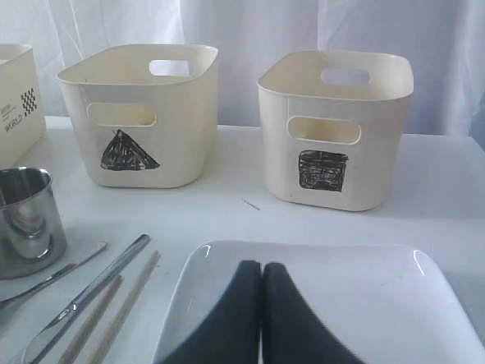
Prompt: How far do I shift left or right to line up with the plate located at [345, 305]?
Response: 0.080 m to the right

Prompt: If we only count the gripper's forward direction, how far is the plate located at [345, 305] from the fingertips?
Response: 0.209 m

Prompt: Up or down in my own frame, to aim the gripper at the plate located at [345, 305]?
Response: down

